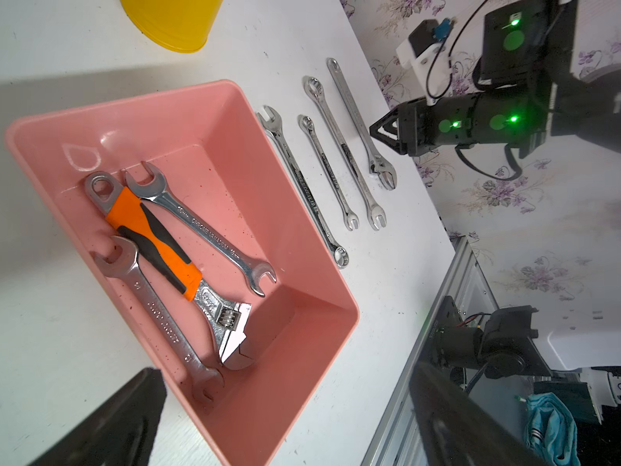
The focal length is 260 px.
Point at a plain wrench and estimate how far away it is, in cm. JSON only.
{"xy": [305, 122], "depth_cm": 39.1}
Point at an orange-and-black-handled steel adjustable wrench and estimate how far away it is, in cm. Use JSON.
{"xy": [129, 217], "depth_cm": 21.3}
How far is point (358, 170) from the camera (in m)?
0.44
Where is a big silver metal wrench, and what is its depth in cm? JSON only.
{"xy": [313, 86], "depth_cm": 41.9}
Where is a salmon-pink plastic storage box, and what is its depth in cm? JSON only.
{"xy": [194, 130], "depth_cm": 24.7}
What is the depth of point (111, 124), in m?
0.17
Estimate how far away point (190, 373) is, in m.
0.22
